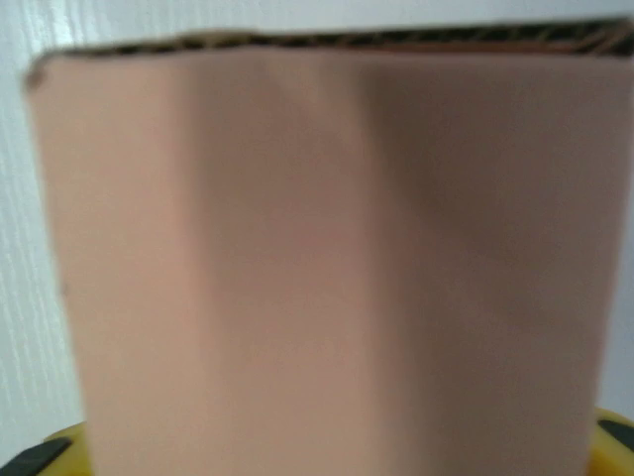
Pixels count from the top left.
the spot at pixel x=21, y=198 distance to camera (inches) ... 4.6
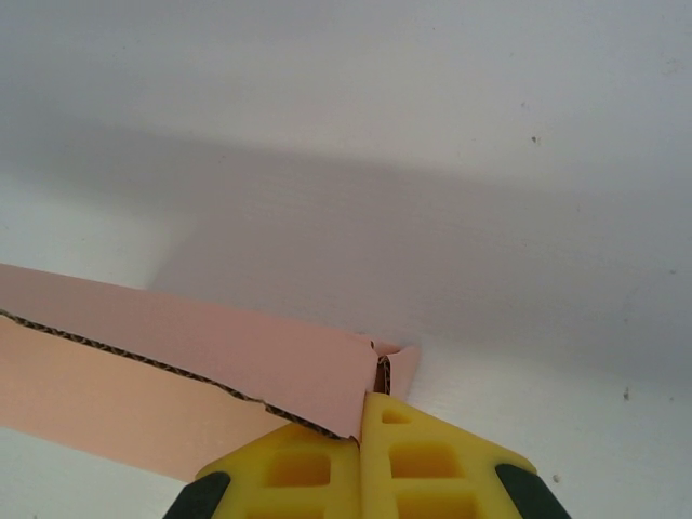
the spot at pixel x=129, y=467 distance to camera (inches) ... 8.2
